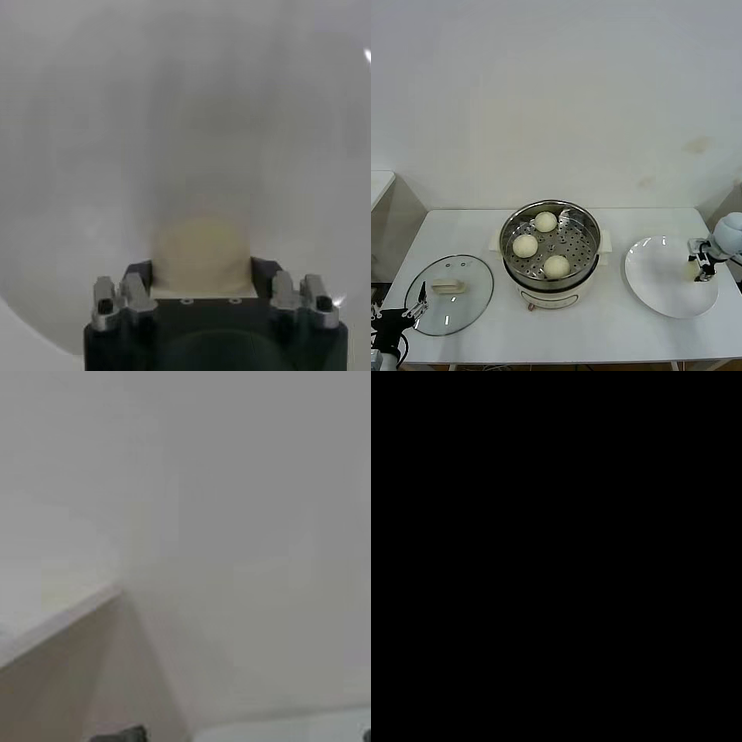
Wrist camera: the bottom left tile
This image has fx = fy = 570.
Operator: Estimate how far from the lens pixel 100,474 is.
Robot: About 0.690 meters.
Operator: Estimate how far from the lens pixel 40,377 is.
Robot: About 0.686 meters.
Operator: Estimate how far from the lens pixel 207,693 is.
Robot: About 0.707 meters.
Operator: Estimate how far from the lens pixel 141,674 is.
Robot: About 0.725 meters.
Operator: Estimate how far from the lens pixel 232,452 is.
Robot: About 0.644 meters.
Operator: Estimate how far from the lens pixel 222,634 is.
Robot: About 0.688 meters.
